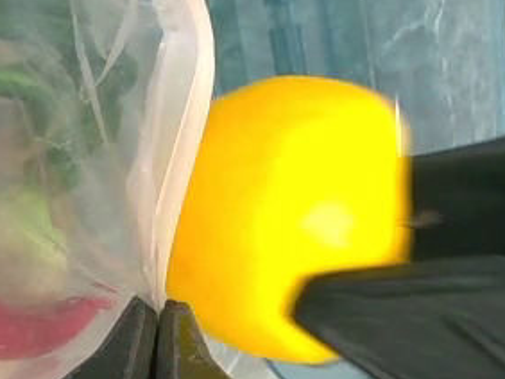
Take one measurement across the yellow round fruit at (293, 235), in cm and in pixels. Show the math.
Actual size ≈ 7.2 cm
Opposite edges: (263, 356), (332, 81)
Apparent size = √((332 − 263)² + (356 − 81)²) = 284 px
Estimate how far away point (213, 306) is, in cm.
17.3
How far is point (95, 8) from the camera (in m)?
0.35
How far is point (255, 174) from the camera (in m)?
0.16
